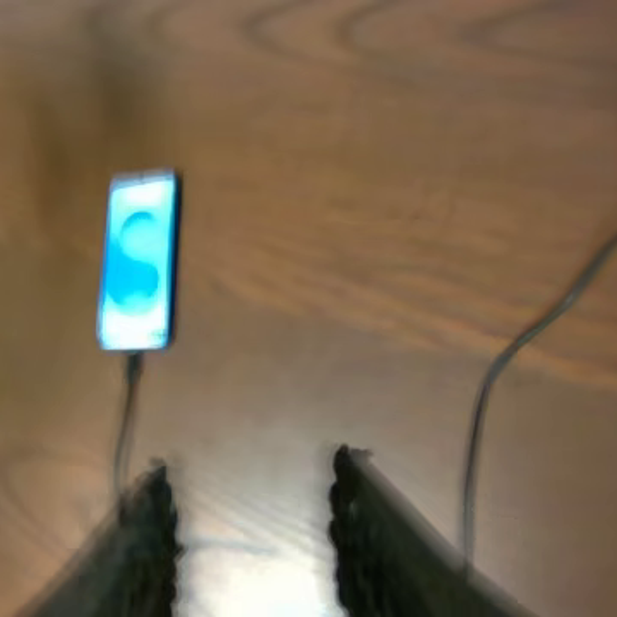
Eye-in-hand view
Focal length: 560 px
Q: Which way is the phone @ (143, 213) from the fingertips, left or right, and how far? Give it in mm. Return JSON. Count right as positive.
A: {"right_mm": -91}
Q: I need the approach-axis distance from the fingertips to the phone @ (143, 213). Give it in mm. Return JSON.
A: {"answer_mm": 429}
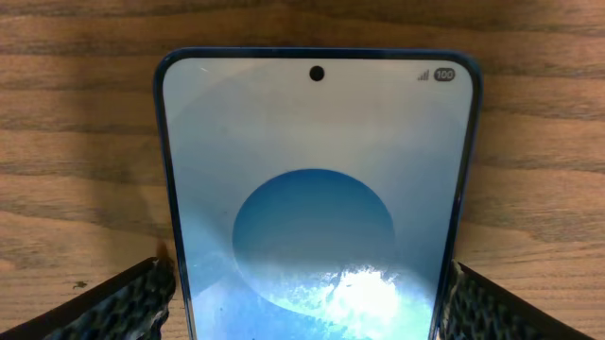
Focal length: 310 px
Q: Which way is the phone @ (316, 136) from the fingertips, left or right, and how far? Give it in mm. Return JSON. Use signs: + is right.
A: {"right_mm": 4}
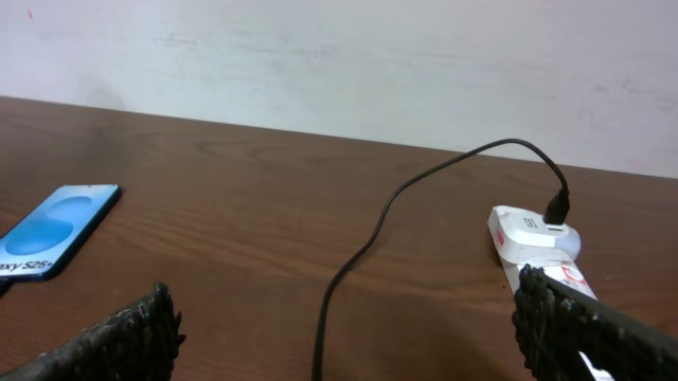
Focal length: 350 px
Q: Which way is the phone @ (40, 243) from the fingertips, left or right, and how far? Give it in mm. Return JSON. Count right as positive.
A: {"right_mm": -291}
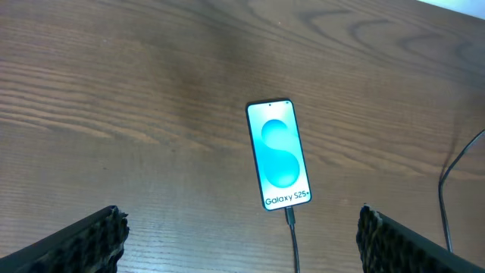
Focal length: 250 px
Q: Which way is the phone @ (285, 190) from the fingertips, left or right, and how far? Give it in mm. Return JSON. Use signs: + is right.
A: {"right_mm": 59}
